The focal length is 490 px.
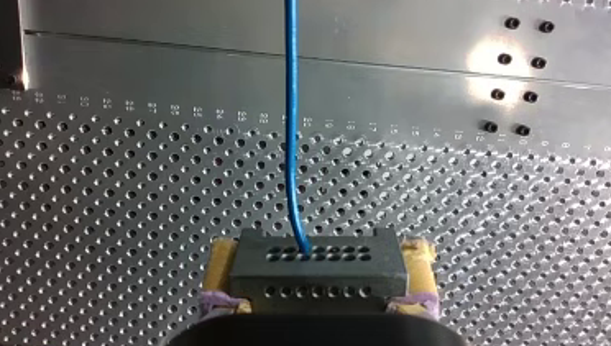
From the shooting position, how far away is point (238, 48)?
1.438 feet

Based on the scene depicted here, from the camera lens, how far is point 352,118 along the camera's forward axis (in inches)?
17.97

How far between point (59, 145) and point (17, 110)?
46 mm

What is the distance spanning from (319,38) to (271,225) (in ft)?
0.599

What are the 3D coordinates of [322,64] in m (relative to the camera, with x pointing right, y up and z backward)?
(0.015, 0.096, -0.442)

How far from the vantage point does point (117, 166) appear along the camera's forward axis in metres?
0.469

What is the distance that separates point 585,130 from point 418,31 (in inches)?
7.26

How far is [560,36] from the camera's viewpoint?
17.11 inches

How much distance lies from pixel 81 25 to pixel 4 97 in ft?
0.324

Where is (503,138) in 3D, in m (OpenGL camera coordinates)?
(0.185, 0.032, -0.462)

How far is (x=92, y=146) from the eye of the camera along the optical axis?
1.519 feet

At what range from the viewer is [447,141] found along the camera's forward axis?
1.517 feet

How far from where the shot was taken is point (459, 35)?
1.426 ft

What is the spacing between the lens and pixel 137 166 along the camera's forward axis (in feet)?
1.537

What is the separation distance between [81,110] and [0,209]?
0.130 meters

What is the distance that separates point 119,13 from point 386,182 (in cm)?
28.2

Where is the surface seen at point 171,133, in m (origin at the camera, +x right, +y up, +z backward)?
(-0.124, 0.036, -0.460)

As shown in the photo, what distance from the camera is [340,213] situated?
486 millimetres
